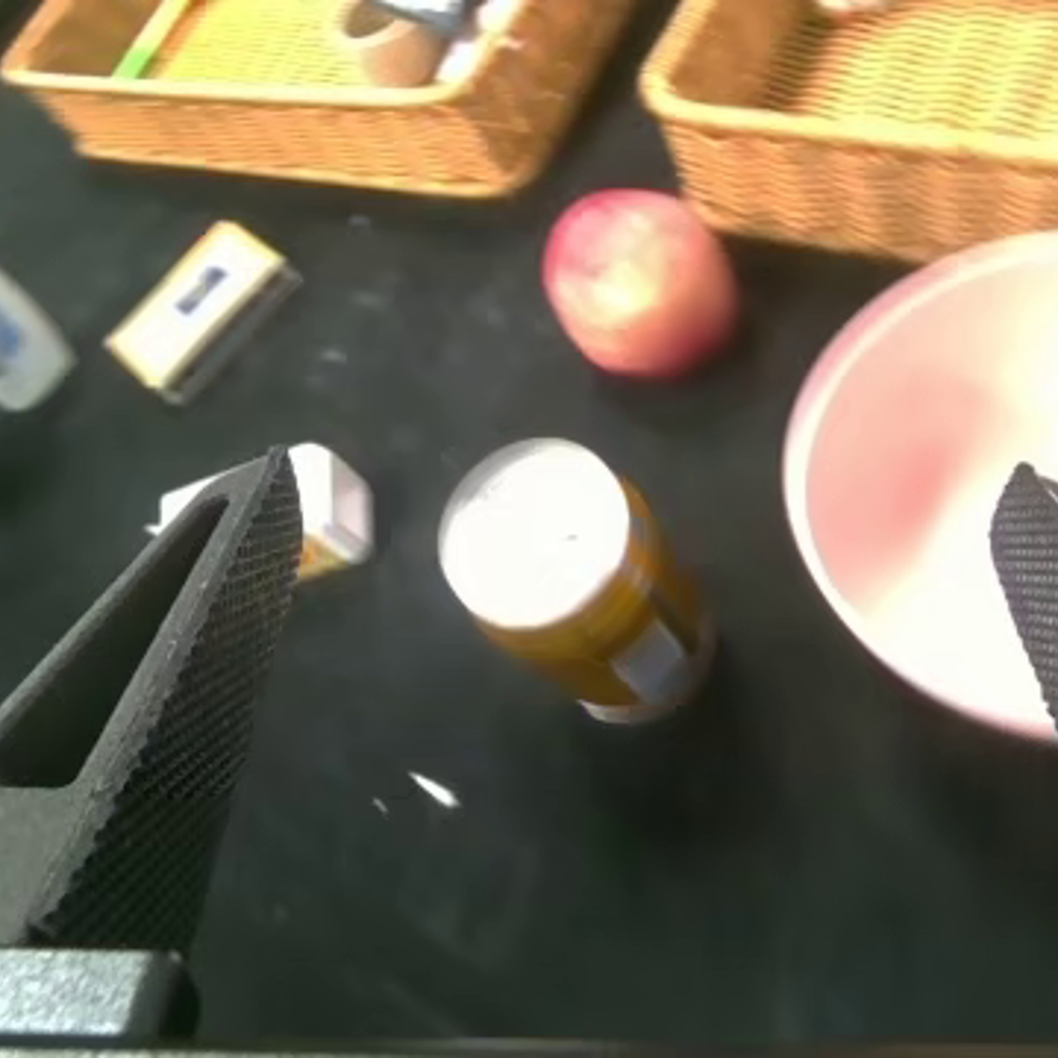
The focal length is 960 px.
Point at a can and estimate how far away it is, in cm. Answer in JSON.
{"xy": [571, 586], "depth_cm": 27.4}
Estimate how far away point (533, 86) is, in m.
0.475
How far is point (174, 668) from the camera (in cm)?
8.9
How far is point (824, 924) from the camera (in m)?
0.292
